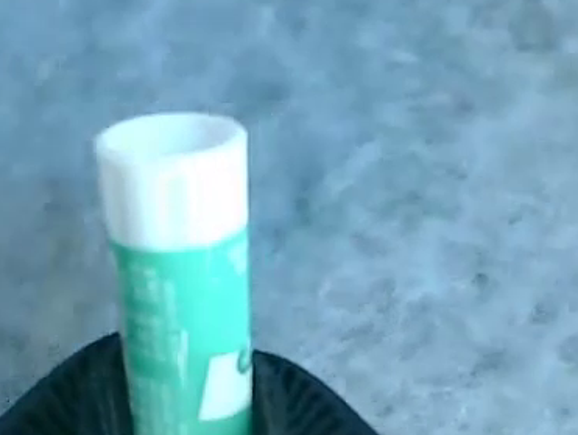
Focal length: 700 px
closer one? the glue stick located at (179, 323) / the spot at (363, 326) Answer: The glue stick located at (179, 323), I think.
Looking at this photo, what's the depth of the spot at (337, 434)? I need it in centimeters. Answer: 10.3 centimeters or so.
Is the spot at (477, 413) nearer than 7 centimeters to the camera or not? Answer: No.
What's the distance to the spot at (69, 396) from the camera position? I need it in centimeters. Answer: I'd estimate 10.6 centimeters.
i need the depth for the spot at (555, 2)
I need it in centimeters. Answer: I'd estimate 13.0 centimeters.
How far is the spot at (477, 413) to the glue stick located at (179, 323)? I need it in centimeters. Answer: Estimated: 8.4 centimeters.
